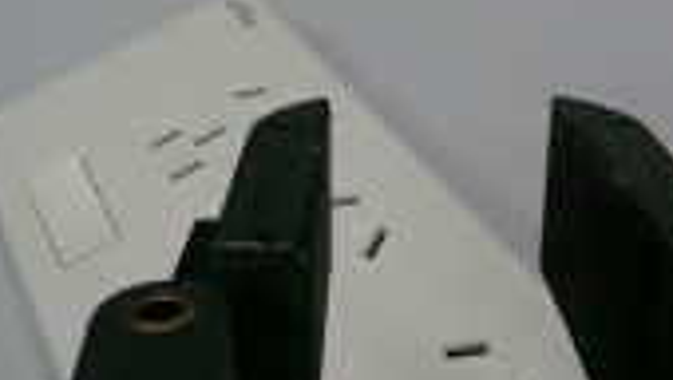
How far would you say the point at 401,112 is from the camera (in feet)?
0.76

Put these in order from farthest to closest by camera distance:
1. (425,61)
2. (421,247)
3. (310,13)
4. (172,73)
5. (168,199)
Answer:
(310,13) > (425,61) > (172,73) > (168,199) > (421,247)

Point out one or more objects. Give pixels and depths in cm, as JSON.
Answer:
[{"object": "power strip", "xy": [385, 334], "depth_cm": 16.1}]

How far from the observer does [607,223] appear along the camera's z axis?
8.5 centimetres

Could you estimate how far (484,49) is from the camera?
0.24 meters

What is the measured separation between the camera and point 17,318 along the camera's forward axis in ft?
0.69

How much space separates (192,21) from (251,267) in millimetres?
169

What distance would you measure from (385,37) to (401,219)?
3.56 inches

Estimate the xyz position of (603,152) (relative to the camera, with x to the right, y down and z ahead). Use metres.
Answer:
(0.027, -0.004, 0.087)

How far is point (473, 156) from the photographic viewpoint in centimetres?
21.6

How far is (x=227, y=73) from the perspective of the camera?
0.22 m

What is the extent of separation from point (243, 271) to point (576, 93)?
0.548 feet

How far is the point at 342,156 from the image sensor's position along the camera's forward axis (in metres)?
0.19

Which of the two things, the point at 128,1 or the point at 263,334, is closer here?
the point at 263,334

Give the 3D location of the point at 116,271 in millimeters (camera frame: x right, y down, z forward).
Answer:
(-45, 16, 182)

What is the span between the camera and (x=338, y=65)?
24.7 centimetres

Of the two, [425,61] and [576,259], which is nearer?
[576,259]
